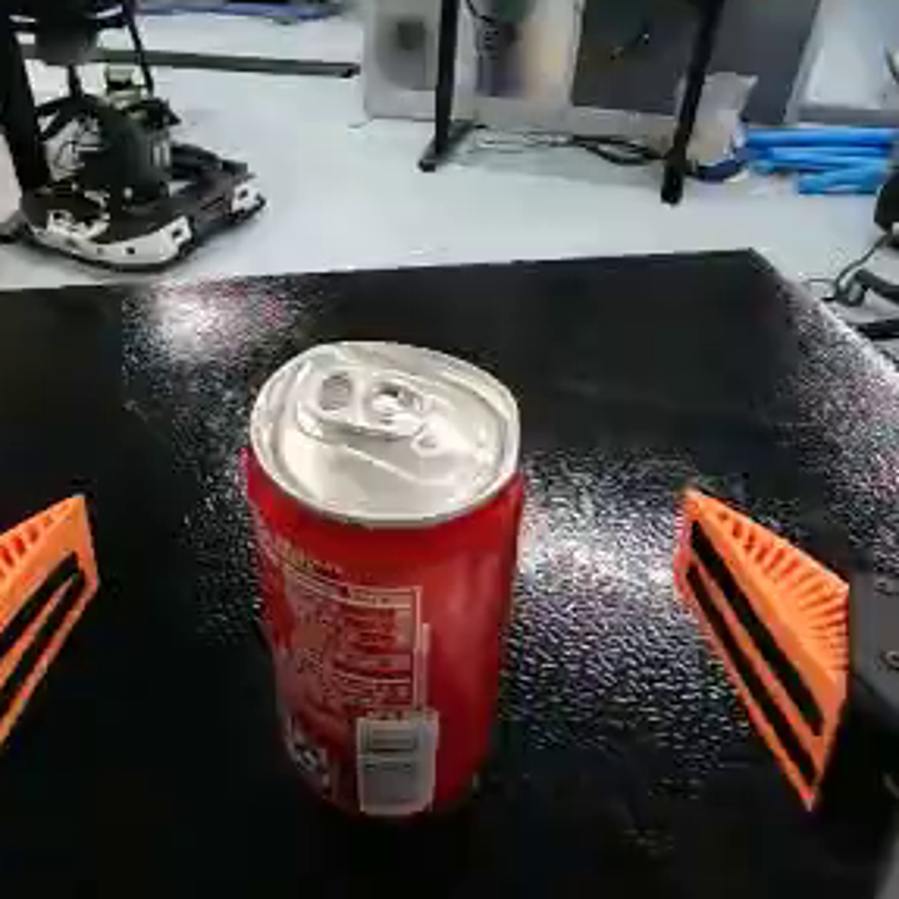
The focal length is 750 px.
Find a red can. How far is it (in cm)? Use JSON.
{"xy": [380, 465], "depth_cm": 13.9}
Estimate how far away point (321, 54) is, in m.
4.106
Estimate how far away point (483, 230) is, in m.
2.376
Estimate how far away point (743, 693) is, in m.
0.151
